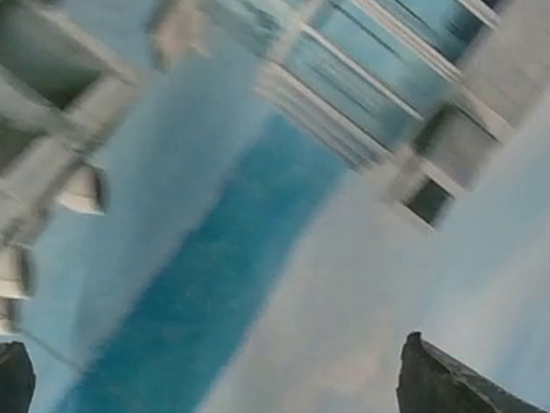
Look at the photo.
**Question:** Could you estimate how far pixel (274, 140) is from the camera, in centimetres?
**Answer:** 18.3

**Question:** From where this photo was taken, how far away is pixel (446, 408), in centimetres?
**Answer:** 11.8

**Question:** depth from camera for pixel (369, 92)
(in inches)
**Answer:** 7.4

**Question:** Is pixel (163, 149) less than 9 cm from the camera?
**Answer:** No

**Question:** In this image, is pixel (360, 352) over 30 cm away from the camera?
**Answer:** No

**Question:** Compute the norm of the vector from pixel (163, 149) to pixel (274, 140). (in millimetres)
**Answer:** 26

